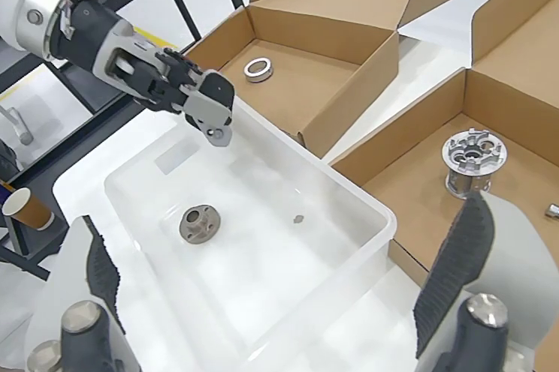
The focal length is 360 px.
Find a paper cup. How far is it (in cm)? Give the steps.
Location: (21, 205)
Edges: (10, 195), (44, 229)
Size in the image = √((44 − 10)² + (229 − 195)²) = 48 px
True size ≈ 11.4 cm
Depth = focal length × true size ÷ size in the image = 360 × 11.4 ÷ 48 = 85.5 cm
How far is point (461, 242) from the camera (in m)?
0.089
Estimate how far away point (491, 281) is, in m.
0.076
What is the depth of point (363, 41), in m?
0.540
